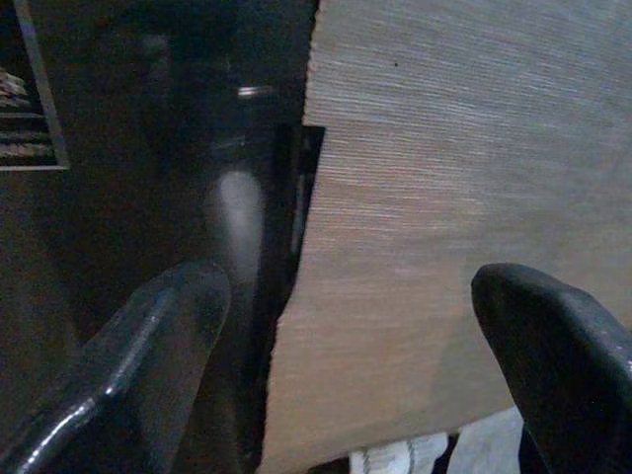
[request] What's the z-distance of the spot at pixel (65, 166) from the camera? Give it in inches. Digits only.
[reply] 5.5
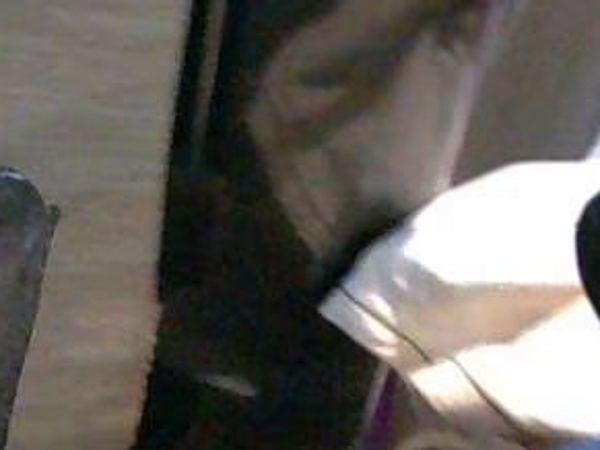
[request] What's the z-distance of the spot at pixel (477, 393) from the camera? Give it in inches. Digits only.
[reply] 9.5
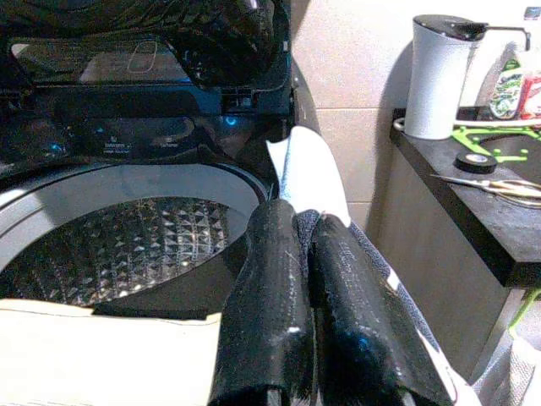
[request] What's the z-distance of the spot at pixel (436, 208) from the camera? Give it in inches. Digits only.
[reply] 24.2
